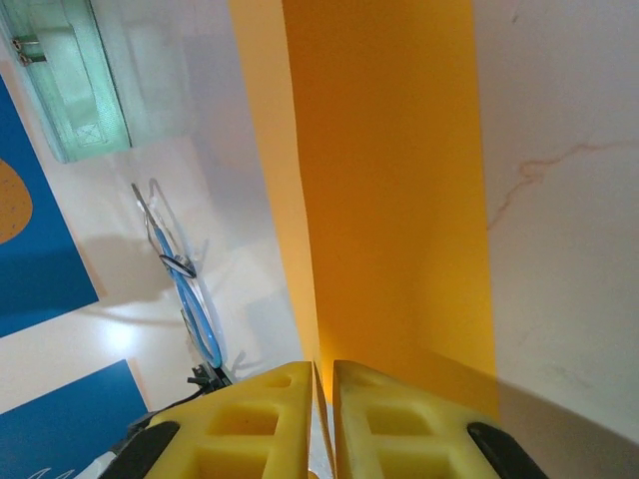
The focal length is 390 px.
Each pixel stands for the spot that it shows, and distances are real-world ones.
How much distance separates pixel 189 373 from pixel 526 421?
80.7 cm

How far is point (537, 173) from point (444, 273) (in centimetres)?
3.2

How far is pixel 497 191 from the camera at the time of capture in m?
0.07

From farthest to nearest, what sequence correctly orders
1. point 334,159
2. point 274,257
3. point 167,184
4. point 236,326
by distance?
point 167,184, point 236,326, point 274,257, point 334,159

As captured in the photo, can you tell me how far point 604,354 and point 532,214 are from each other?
2.7 centimetres

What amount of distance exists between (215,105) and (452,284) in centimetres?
15.2

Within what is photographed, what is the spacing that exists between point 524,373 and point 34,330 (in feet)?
2.54

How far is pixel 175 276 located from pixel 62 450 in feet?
1.49

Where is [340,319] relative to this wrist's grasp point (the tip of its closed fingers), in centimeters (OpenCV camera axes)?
(0.5, -1.3, 0.7)

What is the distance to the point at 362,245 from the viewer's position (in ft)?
0.31

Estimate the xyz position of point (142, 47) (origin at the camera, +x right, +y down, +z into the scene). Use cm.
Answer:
(-12.8, -14.1, 28.4)

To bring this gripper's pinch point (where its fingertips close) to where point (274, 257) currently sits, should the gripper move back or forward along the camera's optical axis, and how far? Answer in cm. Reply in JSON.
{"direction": "forward", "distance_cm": 10.0}

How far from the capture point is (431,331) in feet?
0.32

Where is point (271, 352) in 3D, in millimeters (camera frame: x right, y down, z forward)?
(-32, 78, 269)

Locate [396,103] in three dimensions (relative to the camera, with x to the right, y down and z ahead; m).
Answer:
(0.017, -0.029, 0.082)

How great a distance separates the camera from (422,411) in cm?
7.1

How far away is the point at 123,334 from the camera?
72.1 cm

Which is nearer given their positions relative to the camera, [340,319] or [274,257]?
[340,319]

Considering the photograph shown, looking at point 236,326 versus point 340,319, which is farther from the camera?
point 236,326

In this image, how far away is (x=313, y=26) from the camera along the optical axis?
7.9 centimetres

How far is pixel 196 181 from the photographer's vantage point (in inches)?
11.11

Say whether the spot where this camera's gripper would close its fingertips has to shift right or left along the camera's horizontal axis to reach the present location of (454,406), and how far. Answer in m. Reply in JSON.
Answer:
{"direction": "right", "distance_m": 0.023}

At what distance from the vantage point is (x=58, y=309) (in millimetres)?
663

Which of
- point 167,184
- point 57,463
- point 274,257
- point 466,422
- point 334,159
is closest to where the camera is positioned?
point 466,422

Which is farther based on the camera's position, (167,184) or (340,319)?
(167,184)

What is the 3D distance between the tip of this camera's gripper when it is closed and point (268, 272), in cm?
12.2

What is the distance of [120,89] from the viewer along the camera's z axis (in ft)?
1.49
